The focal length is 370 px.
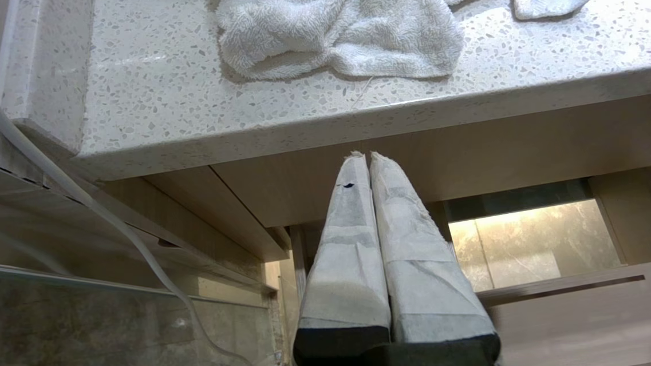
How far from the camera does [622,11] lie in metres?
0.24

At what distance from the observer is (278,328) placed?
37.04 inches

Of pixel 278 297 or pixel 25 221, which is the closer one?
pixel 25 221

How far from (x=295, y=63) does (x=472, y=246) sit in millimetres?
941

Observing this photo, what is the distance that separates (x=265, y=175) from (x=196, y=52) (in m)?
0.14

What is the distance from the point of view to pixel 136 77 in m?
0.24

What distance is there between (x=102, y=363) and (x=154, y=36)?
986mm

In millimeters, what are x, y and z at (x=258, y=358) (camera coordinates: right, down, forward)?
(-140, 364, 750)

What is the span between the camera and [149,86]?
233mm

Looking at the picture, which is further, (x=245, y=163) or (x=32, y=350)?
(x=32, y=350)

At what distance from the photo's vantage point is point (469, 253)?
1.01 meters

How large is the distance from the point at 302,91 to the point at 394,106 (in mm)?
57

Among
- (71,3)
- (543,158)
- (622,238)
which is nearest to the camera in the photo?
(71,3)

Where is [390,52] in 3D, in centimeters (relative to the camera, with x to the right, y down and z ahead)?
(4.0, -8.1, 22.8)

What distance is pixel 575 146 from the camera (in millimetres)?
418

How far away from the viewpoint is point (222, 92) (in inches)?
9.02

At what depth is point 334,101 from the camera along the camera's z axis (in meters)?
0.22

